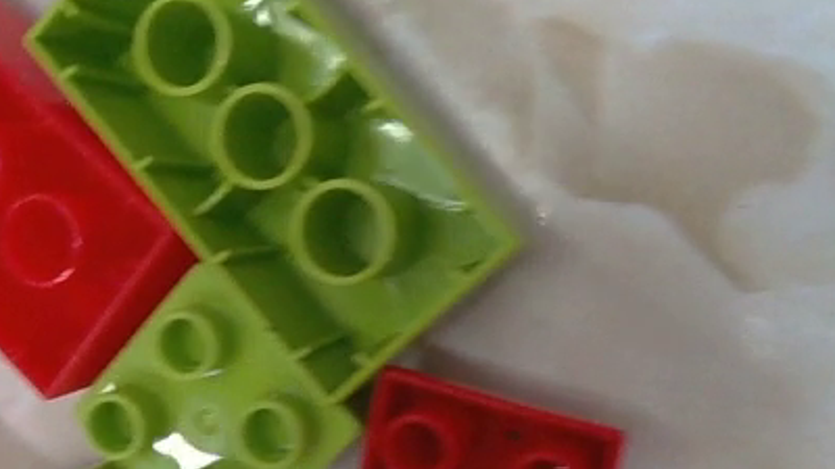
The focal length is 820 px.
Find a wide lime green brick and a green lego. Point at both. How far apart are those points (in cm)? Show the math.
Wide lime green brick: pixel (278, 146), depth ≈ 11.0 cm
Green lego: pixel (213, 422), depth ≈ 11.1 cm
Gap across the image ≈ 3.8 cm
Depth gap = 11.1 - 11.0 = 0.1 cm
Total distance = sqrt(gap across the image^2 + depth gap^2) = sqrt(3.8^2 + 0.1^2) = 3.8 cm
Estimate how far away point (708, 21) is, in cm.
10.9
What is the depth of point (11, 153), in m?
0.112
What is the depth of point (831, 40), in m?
0.105
